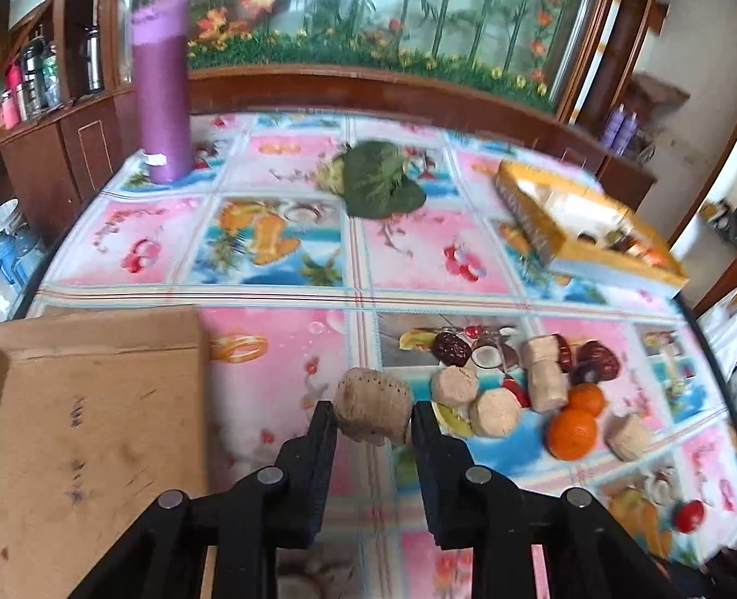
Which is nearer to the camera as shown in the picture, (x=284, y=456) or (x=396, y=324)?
(x=284, y=456)

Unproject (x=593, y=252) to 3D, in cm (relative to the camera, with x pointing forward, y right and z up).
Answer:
(28.6, 22.9, 5.2)

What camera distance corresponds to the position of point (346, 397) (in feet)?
0.381

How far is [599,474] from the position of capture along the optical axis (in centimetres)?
17.8

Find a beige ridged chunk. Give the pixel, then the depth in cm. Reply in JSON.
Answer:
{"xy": [373, 410], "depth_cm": 11.1}

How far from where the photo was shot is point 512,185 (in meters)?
0.371

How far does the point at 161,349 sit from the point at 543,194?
0.485 meters

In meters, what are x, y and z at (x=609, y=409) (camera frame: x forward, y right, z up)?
(0.217, 0.202, -0.088)

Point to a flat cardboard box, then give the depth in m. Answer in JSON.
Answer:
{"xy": [92, 419], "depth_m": 0.148}

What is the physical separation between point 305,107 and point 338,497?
121.4 centimetres

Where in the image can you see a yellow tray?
(583, 228)

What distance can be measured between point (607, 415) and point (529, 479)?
0.339 ft

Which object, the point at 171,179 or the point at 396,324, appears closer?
the point at 396,324

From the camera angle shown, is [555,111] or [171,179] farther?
[555,111]

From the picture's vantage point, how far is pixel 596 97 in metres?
1.101

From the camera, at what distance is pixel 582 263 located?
0.301 m

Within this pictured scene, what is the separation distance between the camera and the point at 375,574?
12.9 cm

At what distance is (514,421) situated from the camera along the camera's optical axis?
0.587ft

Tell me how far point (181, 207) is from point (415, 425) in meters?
0.316

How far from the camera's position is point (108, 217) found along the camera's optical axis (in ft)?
0.910
